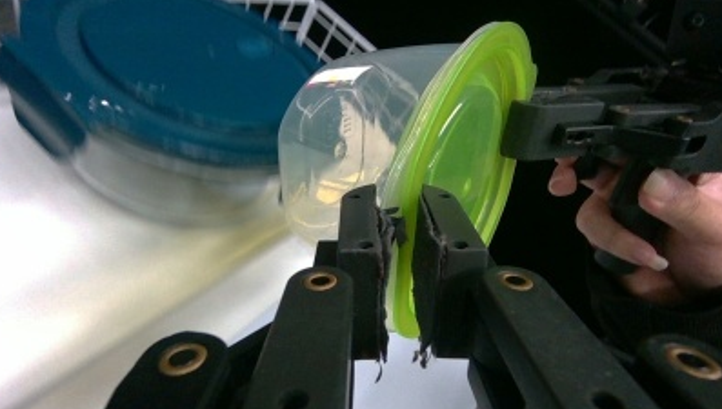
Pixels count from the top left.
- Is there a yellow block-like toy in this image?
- no
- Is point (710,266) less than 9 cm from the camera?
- no
